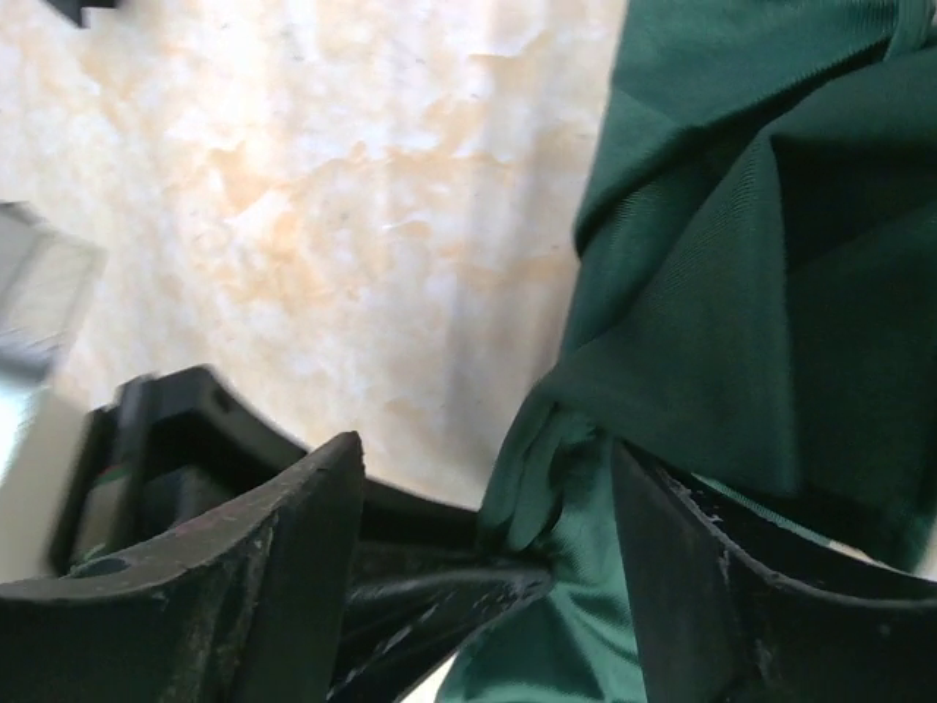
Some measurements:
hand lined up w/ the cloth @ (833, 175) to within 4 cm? no
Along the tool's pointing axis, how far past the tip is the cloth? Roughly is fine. 3 cm
